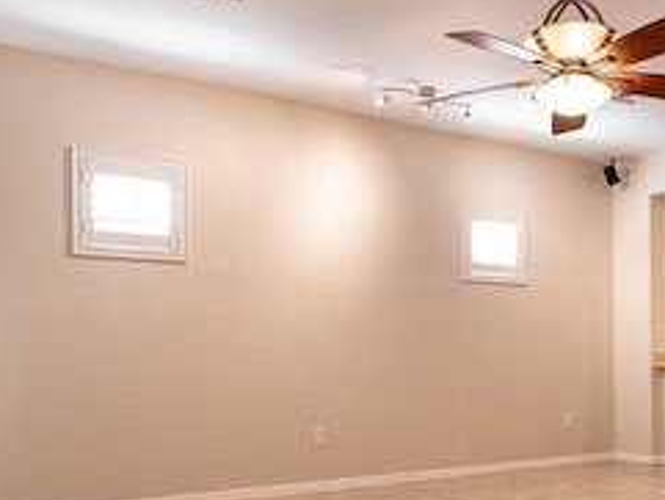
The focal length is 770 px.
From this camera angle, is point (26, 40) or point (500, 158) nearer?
point (26, 40)

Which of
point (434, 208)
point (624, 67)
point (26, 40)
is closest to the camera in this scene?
point (624, 67)

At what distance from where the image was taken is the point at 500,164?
22.4ft

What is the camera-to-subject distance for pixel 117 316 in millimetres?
5461

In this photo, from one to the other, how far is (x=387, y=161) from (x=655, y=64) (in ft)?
7.35

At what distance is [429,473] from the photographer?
6144 mm

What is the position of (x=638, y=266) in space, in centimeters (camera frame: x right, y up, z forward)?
(289, -13, 691)

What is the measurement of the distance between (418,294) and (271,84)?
6.25 feet

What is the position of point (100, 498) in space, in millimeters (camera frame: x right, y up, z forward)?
(-1427, -1617, 5266)

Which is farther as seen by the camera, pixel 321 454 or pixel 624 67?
pixel 321 454

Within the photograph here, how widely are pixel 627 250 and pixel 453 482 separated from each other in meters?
2.86

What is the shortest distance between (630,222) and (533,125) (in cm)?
163

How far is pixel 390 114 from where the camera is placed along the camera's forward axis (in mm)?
6240

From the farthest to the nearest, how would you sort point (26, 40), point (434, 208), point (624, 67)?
point (434, 208)
point (26, 40)
point (624, 67)

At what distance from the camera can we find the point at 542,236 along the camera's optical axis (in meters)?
6.92

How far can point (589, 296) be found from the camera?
705 centimetres

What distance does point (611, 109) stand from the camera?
18.6ft

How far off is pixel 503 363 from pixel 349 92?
2.59m

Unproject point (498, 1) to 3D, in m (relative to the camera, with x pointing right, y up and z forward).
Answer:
(0.88, 1.27, 4.10)

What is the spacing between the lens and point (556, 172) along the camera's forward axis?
23.2 feet

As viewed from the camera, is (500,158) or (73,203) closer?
(73,203)

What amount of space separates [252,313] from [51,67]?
193 cm

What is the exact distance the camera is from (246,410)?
5.69 meters
